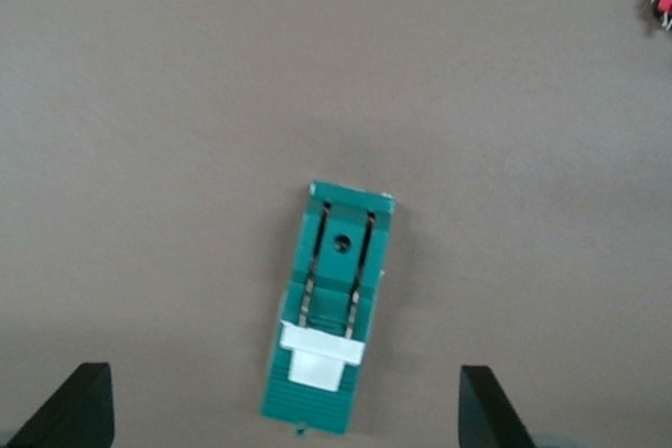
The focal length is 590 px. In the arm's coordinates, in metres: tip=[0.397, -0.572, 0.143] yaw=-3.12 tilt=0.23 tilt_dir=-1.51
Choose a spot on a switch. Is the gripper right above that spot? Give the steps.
Switch: at (333, 315)
Going straight down, the gripper lands at: (303, 344)
Gap right in the picture ≈ 0.014 m
Gap up in the picture ≈ 0.014 m
Picture right, in the arm's axes = (cos(yaw), sin(yaw)) = (cos(-3.12), sin(-3.12)) = (-1.000, -0.022)
Picture up, in the arm's axes = (-sin(yaw), cos(yaw)) = (0.022, -1.000)
Move = gap right × picture right + gap up × picture up = 0.014 × (-1.000, -0.022) + 0.014 × (0.022, -1.000) = (-0.014, -0.014) m
New position = tip + move = (0.397, -0.572) + (-0.014, -0.014) = (0.383, -0.586) m
Distance to move = √((-0.014)² + (-0.014)²) = 0.01980 m
Lined up (within 0.02 m)? 0.01980 < 0.02, so yes
